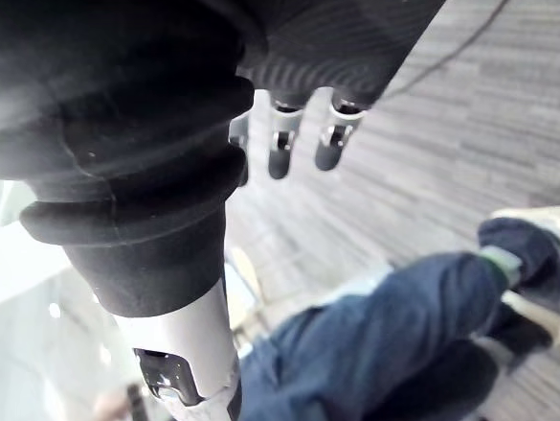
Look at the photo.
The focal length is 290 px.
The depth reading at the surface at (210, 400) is 79 millimetres.
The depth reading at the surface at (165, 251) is 59 millimetres.
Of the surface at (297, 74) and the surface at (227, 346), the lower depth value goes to the surface at (227, 346).
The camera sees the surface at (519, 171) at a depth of 728 millimetres.
